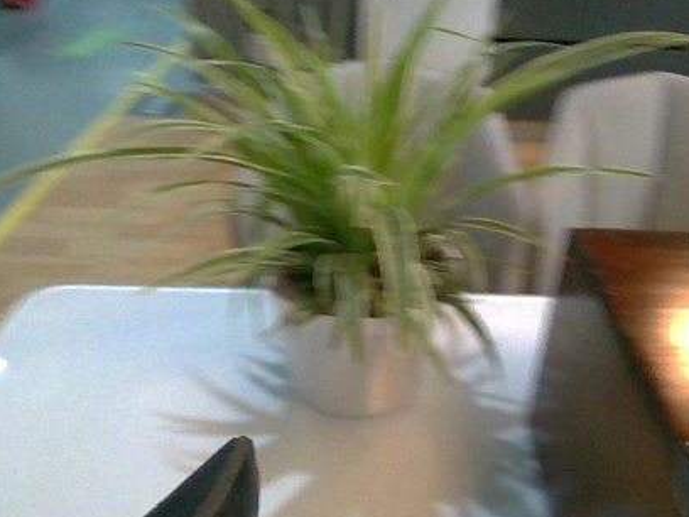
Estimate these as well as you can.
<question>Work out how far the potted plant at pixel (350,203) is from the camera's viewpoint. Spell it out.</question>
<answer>Fifty-one centimetres.</answer>
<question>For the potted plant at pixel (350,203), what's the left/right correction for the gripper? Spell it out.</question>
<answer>Left by four centimetres.</answer>
